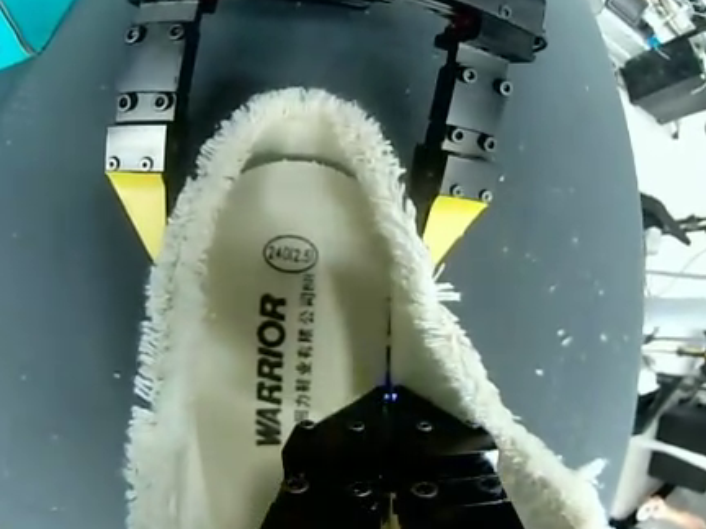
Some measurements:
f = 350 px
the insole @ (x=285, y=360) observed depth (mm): 103
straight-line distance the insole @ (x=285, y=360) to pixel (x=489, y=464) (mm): 66
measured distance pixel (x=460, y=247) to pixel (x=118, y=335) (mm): 151
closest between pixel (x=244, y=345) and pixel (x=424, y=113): pixel (x=244, y=345)
